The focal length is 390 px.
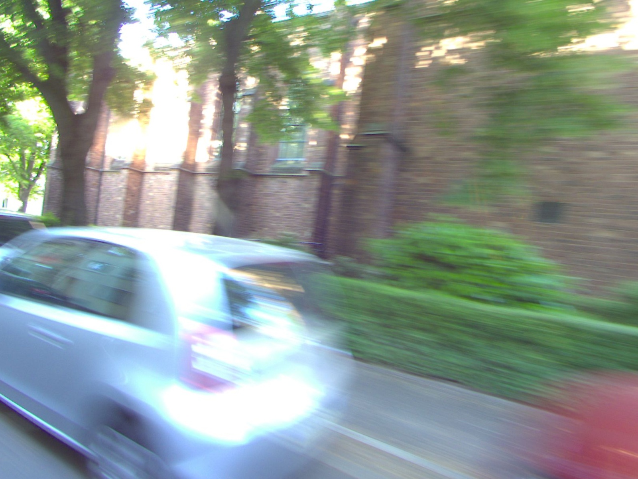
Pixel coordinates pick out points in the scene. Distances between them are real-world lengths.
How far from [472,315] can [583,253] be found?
791cm

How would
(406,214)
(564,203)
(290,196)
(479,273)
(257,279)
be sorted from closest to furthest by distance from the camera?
(257,279) → (479,273) → (564,203) → (406,214) → (290,196)

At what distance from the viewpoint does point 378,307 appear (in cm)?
523

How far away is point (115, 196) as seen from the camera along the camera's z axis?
28.0m

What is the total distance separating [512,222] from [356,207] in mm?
4830

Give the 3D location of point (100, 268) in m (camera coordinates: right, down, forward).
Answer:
(-1.33, 0.17, 2.31)

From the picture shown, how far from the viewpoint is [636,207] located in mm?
10347

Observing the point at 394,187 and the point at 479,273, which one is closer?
the point at 479,273

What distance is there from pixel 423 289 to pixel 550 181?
7773 mm

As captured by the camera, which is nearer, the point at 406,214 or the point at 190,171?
the point at 406,214

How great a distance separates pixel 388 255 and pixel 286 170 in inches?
620

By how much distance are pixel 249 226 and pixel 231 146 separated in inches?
548

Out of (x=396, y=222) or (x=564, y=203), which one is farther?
(x=396, y=222)

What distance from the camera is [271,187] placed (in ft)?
70.7

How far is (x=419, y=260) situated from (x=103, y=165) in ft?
97.0

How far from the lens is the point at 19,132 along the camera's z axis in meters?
23.7

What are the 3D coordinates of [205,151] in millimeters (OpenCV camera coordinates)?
(-7014, -5224, 24124)

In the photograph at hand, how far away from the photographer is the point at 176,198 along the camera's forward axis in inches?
922

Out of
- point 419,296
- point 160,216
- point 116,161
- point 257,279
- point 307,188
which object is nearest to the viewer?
point 257,279

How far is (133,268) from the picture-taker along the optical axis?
85.0 inches

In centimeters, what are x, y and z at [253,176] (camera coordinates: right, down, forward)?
(-371, -342, 2205)

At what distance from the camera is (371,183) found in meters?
12.3

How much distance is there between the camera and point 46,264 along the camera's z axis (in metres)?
2.62
